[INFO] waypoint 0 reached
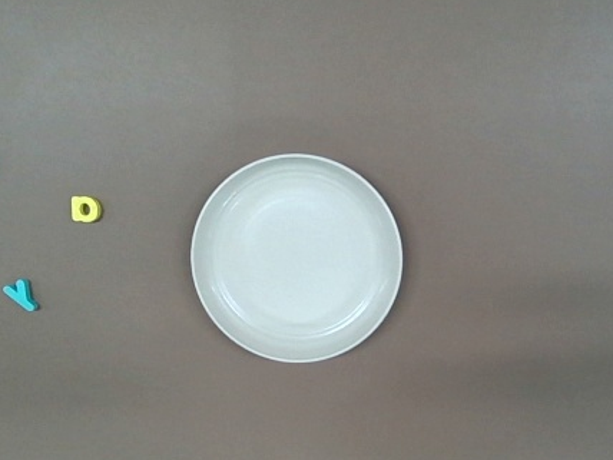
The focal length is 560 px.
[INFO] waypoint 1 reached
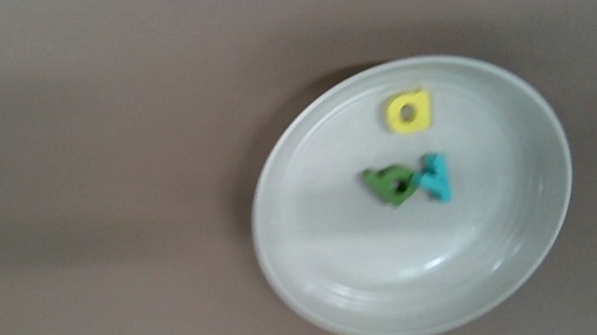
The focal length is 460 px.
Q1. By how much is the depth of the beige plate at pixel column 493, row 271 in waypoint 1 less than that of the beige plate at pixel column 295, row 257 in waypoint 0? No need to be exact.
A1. 8 inches

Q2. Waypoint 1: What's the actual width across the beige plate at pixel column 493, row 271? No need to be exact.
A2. 8 inches

